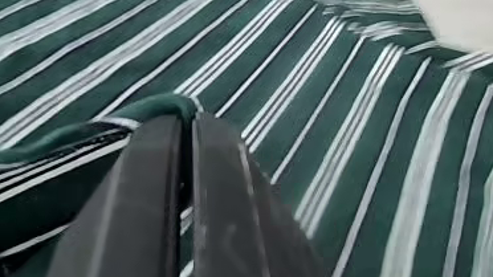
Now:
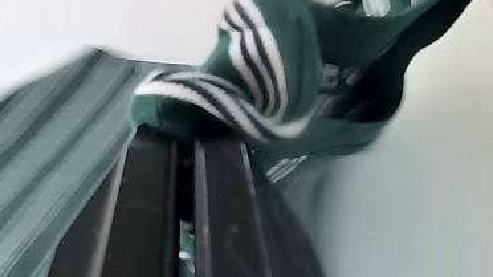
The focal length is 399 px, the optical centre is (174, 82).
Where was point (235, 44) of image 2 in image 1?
moved
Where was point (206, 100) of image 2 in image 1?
moved
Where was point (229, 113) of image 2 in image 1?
moved
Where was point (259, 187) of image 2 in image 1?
on the gripper
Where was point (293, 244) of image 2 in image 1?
on the gripper
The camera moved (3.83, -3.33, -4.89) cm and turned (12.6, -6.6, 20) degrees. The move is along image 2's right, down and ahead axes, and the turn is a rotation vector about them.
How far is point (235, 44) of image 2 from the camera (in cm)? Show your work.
Match in image 1: it moved, so can't triangulate
Estimated depth ≈ 8.3 cm
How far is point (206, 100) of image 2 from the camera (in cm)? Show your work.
Match in image 1: it moved, so can't triangulate
Estimated depth ≈ 7.7 cm
